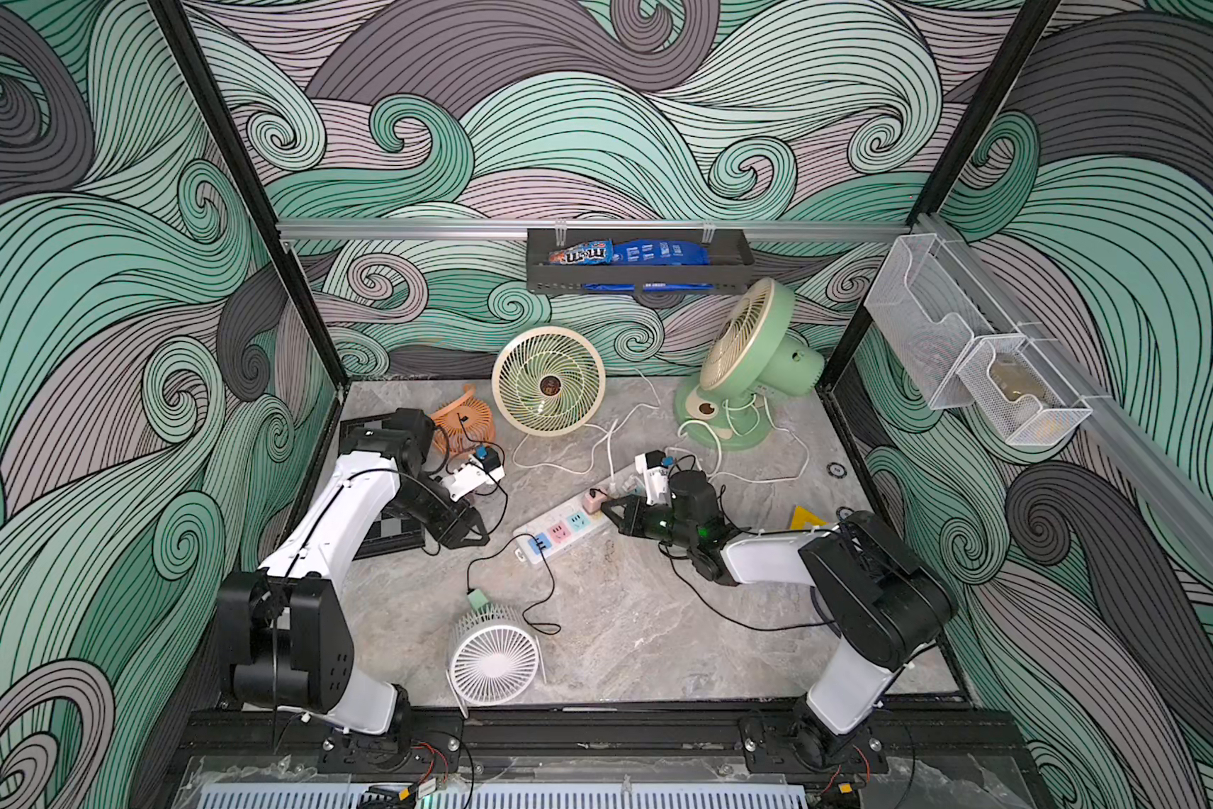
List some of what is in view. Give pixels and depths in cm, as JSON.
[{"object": "perforated white metal strip", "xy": [790, 800], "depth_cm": 71.0}, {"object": "blue candy packet", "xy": [627, 253], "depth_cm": 94.3}, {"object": "green pedestal desk fan", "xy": [756, 353], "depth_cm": 87.1}, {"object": "white small desk fan", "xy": [495, 661], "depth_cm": 73.4}, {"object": "round green cream fan", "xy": [547, 381], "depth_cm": 103.2}]
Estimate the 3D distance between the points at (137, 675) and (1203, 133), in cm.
140.0
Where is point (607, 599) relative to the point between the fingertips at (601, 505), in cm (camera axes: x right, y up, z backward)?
0.8, -15.9, 2.7
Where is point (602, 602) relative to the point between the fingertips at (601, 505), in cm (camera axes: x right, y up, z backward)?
-0.1, -16.2, 3.1
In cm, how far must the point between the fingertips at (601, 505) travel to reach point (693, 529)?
21.5
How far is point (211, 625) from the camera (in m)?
0.82
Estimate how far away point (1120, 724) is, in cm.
62.8
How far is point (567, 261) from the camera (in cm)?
93.7
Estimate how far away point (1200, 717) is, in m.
0.55
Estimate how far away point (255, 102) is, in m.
0.82
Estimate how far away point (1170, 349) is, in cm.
57.0
